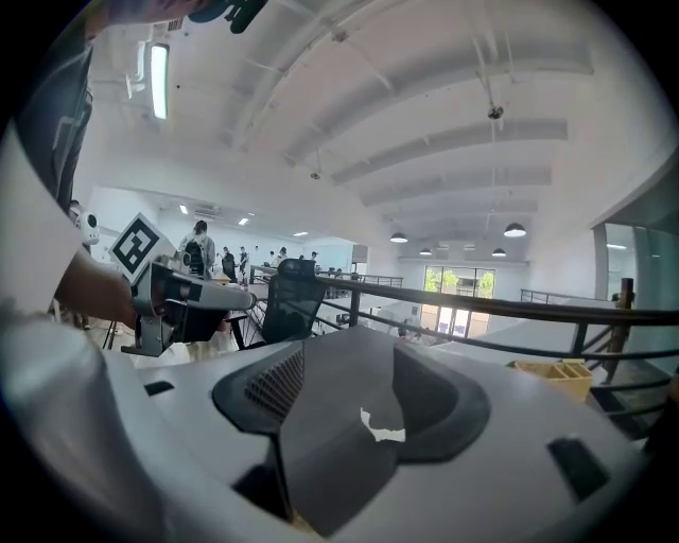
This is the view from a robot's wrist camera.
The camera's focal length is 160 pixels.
### Does the spot at pixel (277, 327) appear deeper in the image than the spot at pixel (315, 152)?
no

### The spot at pixel (452, 212) and the spot at pixel (436, 225): which one is nearer to the camera?
Comparing how far the spot at pixel (452, 212) and the spot at pixel (436, 225) are from the camera, the nearer is the spot at pixel (452, 212).

### Distance of the spot at pixel (315, 227) from the lens?
The distance between the camera and the spot at pixel (315, 227) comes out to 4.32m.

